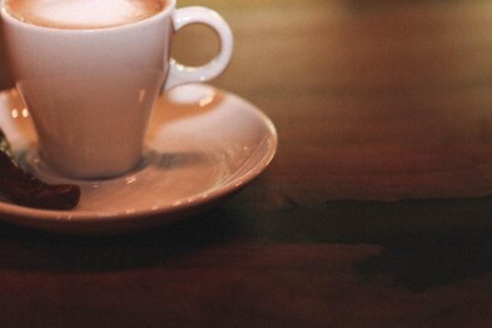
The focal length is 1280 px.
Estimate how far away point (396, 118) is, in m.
0.61
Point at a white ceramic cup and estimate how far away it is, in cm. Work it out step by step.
Pixel: (102, 78)
Opposite edges: (34, 120), (217, 13)
Apparent size = √((217 − 34)² + (120 − 13)²) = 212 px
Actual size ≈ 8.6 cm
Distance = focal length × actual size ÷ apparent size = 1280 × 8.6 ÷ 212 = 51.9 cm
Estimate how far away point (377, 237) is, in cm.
48.4
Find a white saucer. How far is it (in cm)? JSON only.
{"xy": [135, 199], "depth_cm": 51.1}
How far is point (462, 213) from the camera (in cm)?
50.3
